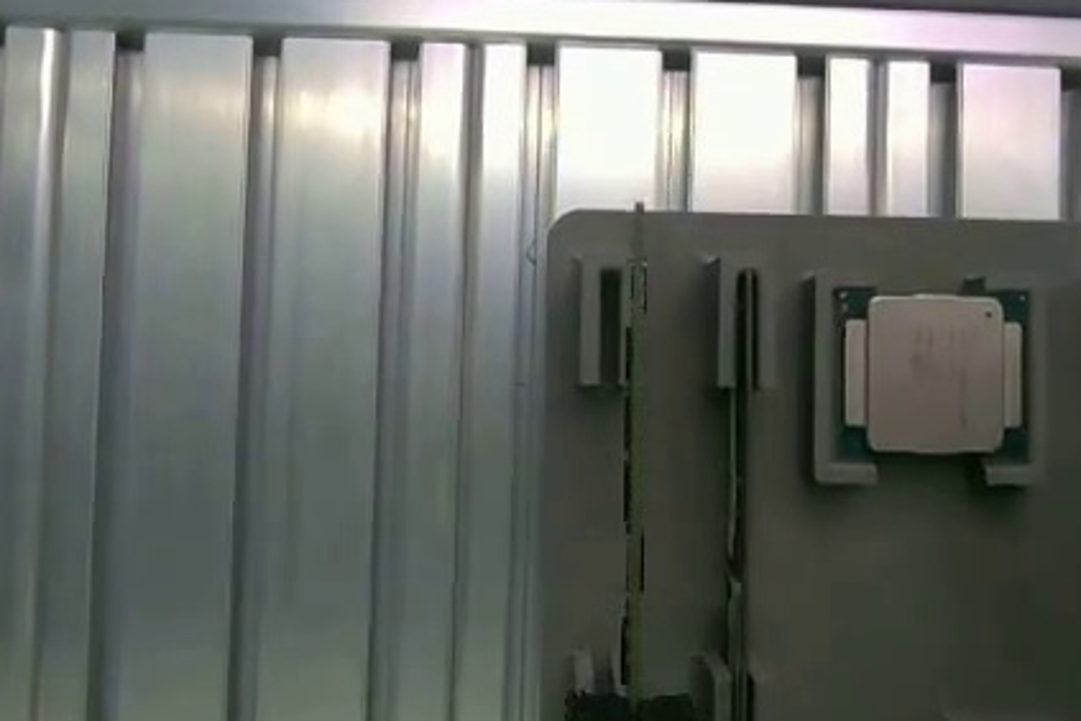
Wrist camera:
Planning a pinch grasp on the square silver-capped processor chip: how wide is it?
3.8 cm
